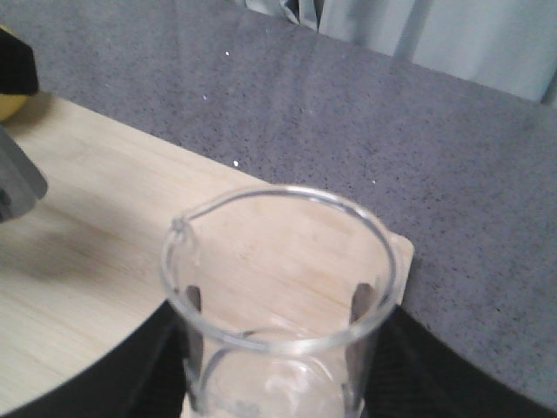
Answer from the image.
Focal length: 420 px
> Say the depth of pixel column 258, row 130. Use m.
approximately 0.403 m
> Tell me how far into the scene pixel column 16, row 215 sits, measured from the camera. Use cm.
approximately 20.6 cm
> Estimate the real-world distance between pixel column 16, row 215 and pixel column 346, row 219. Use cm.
approximately 15.7 cm
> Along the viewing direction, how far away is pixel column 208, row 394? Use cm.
approximately 11.7 cm
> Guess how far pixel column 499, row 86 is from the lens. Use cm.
approximately 53.4 cm
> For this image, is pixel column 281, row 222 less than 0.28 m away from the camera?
yes
